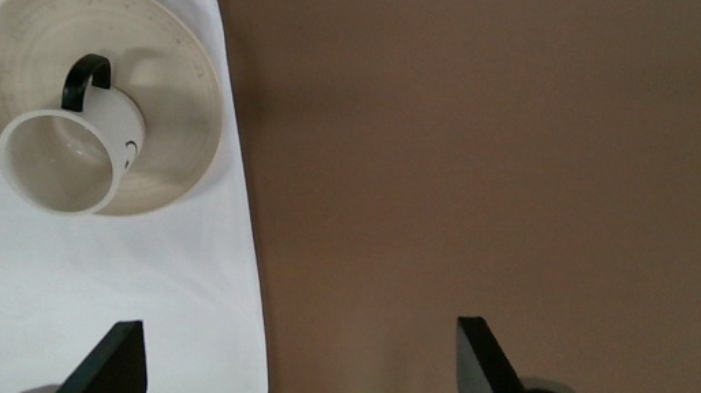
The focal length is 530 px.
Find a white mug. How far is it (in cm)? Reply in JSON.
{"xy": [64, 157], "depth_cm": 50.4}
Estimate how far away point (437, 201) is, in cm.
53.8
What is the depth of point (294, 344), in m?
0.61
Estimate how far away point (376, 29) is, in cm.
47.2
